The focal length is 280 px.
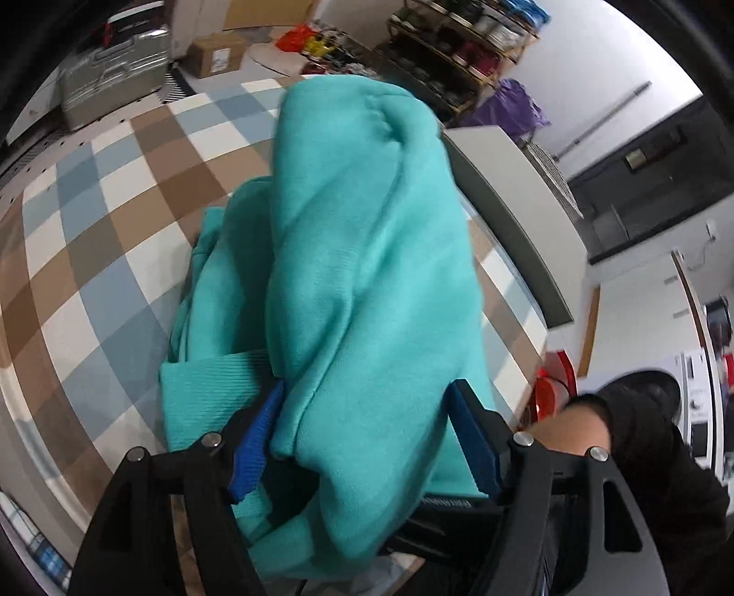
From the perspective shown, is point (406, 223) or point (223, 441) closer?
point (223, 441)

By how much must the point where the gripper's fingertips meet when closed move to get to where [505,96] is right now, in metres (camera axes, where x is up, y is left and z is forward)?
(0.919, -0.566, 0.662)

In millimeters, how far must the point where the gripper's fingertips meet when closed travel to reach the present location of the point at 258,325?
65

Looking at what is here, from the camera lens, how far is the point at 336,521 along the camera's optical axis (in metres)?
0.077

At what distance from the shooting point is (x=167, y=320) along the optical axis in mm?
165

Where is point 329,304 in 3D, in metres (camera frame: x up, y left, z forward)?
(0.003, 0.013, 0.096)

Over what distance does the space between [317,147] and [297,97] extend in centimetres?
3.7

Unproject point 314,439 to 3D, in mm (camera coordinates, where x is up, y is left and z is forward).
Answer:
(-39, 16, 79)

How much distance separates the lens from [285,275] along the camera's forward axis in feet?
0.313

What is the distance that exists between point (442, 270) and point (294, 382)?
73 mm

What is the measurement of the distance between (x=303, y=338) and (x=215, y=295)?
0.253 ft

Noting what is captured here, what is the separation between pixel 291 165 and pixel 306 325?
69 millimetres

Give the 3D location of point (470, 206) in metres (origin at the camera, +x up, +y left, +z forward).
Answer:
(0.152, -0.150, 0.367)

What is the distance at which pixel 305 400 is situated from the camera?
8.3 centimetres

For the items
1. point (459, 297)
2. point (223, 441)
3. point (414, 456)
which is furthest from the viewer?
point (459, 297)

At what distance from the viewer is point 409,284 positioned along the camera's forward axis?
0.103m

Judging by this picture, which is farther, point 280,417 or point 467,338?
point 467,338

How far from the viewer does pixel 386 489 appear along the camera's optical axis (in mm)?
83

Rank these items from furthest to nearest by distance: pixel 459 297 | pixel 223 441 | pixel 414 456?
pixel 459 297
pixel 414 456
pixel 223 441

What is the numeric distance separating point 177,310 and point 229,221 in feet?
0.257

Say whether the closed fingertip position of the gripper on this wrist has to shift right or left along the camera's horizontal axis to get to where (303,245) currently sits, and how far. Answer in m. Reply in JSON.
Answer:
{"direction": "left", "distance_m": 0.023}

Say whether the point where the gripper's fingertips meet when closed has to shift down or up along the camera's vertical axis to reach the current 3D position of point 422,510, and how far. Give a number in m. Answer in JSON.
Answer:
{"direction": "down", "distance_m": 0.047}

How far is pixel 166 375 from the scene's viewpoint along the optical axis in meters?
0.097

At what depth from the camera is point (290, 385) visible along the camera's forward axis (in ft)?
0.320

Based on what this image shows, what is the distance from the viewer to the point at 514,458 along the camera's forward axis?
0.064 meters

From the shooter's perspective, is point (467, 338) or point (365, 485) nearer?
point (365, 485)

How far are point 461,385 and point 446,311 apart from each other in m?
0.030
